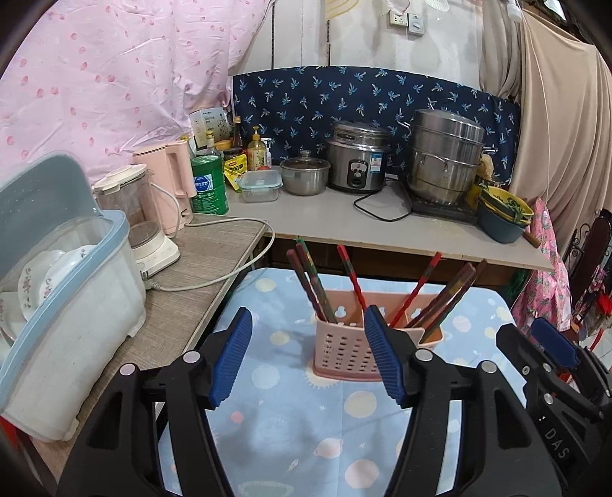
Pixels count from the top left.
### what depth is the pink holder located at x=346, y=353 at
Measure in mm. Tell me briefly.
Roughly 295 millimetres.

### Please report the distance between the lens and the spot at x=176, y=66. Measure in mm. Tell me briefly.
565 millimetres or so.

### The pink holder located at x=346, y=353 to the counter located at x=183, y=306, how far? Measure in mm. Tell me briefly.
I'd say 293 millimetres.

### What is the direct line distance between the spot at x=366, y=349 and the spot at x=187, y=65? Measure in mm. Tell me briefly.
1040 millimetres

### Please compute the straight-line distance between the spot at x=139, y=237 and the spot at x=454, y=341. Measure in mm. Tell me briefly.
My estimate is 717 millimetres.

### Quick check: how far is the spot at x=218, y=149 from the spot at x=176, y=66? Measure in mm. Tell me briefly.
~426 millimetres

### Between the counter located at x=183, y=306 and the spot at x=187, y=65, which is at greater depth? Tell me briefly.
The farther one is the spot at x=187, y=65.

